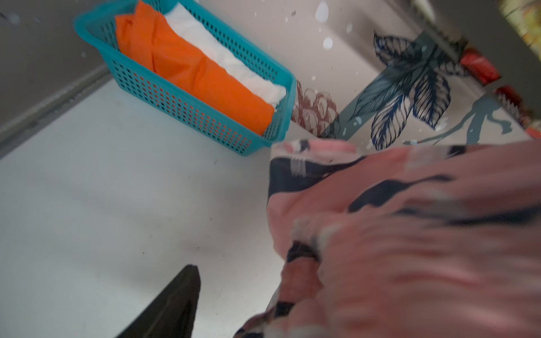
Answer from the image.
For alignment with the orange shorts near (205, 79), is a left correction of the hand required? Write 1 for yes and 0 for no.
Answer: 1
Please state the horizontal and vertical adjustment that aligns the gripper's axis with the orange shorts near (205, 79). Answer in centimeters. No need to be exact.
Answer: left: 12 centimeters, up: 6 centimeters
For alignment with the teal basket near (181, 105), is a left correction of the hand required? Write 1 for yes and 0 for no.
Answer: 1
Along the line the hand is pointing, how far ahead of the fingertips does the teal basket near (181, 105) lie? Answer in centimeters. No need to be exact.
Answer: 28 centimeters
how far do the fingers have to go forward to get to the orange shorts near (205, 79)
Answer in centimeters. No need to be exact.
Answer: 33 centimeters
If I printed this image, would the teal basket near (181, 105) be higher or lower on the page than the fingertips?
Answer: higher
